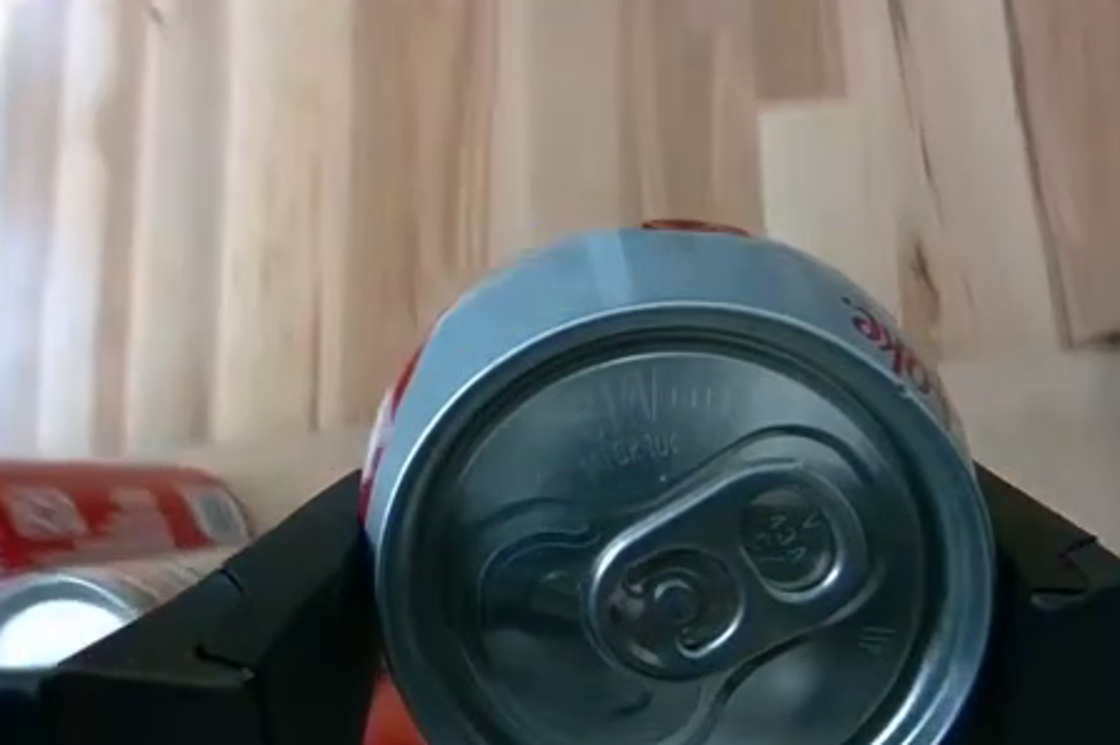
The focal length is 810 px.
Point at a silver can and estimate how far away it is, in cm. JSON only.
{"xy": [678, 523], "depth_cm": 7.5}
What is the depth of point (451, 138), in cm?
33.2
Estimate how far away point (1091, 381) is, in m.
0.228
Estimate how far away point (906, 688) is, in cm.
8.0
